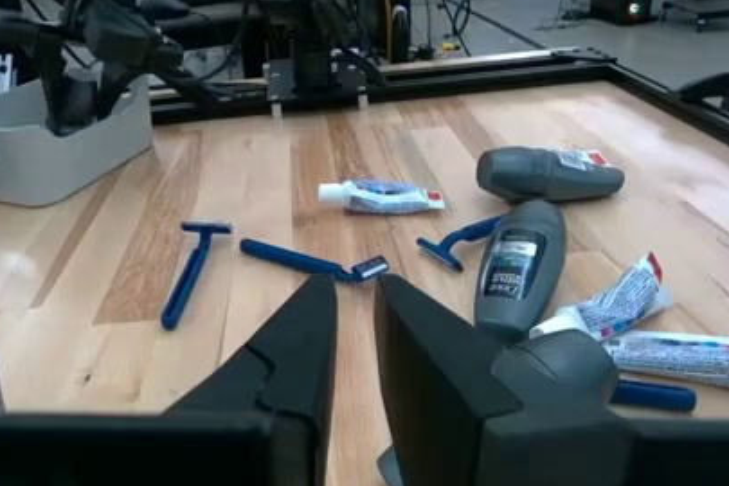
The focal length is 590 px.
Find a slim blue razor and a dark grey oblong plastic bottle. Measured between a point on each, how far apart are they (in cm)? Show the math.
Slim blue razor: at (288, 256), depth ≈ 42.3 cm
Dark grey oblong plastic bottle: at (524, 173), depth ≈ 45.0 cm
Gap across the image ≈ 19.2 cm
Depth gap = 45.0 - 42.3 = 2.7 cm
Total distance = sqrt(gap across the image^2 + depth gap^2) = sqrt(19.2^2 + 2.7^2) = 19.4 cm
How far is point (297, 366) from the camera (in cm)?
6.9
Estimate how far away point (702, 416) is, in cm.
27.3
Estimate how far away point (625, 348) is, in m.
0.302
